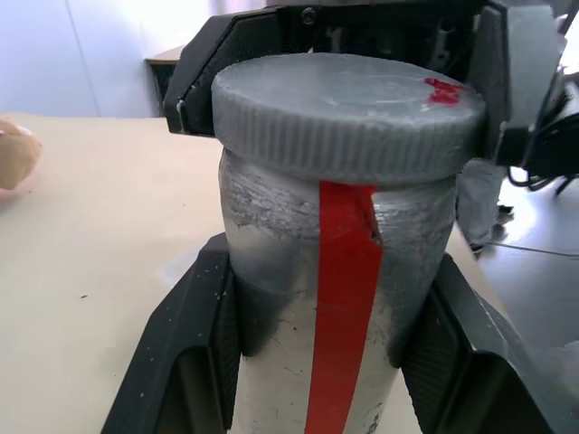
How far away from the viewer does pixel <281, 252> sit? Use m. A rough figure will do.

0.06

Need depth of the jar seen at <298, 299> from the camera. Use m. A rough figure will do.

0.06

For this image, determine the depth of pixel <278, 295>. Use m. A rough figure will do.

0.07

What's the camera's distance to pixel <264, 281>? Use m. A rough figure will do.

0.07

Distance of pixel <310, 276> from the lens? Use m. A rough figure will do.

0.06

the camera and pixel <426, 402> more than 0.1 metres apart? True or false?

False

